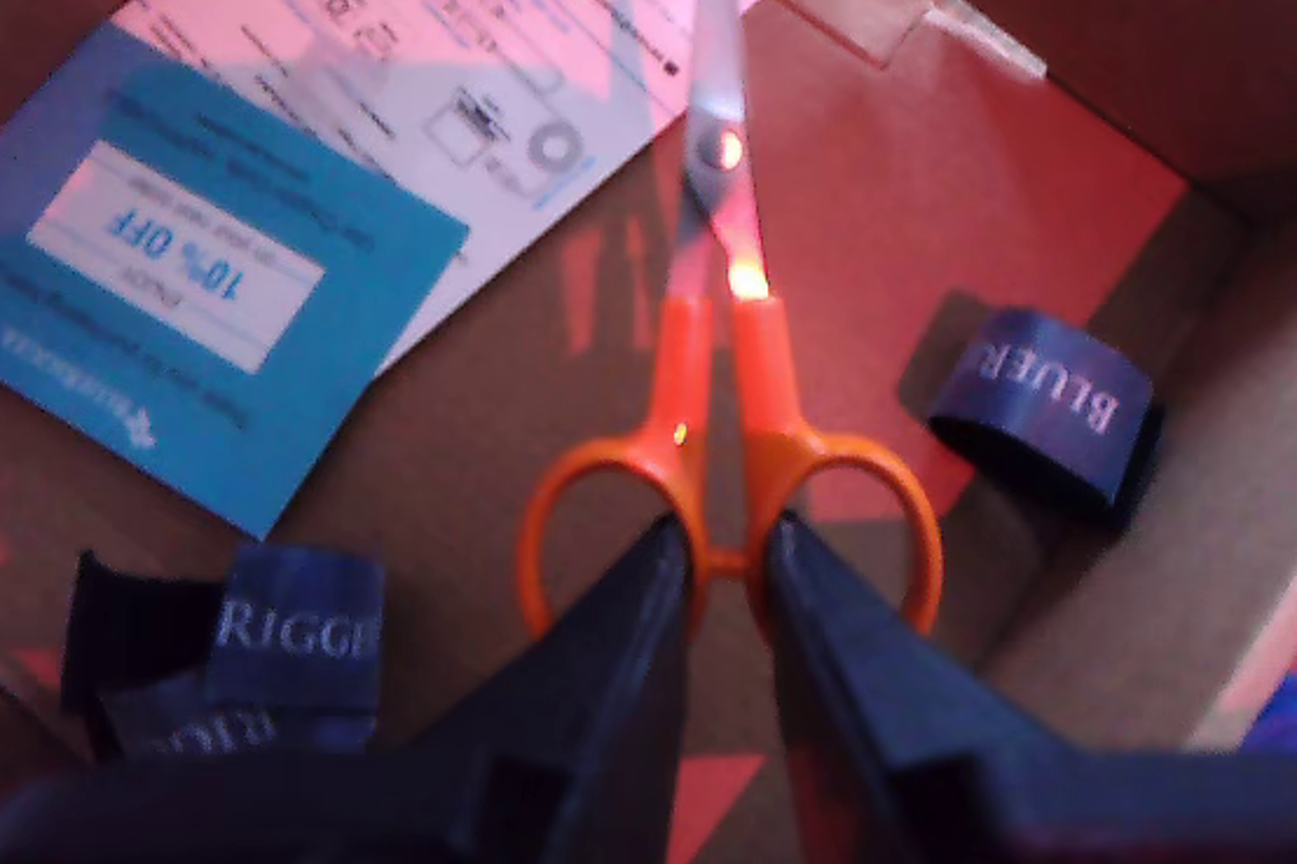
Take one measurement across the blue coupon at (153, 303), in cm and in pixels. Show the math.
True size ≈ 6.2 cm
Edges: (77, 426), (270, 115)
Apparent size = √((270 − 77)² + (426 − 115)²) = 366 px
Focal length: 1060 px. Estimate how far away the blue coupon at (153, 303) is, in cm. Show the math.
Distance from the camera = focal length × true size / apparent size = 1060 × 6.2 / 366 = 18.0 cm
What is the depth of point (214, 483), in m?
0.17
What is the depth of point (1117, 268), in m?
0.20
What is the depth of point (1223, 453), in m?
0.15
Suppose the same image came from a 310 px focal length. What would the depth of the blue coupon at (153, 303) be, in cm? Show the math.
Distance from the camera = focal length × true size / apparent size = 310 × 6.2 / 366 = 5.3 cm
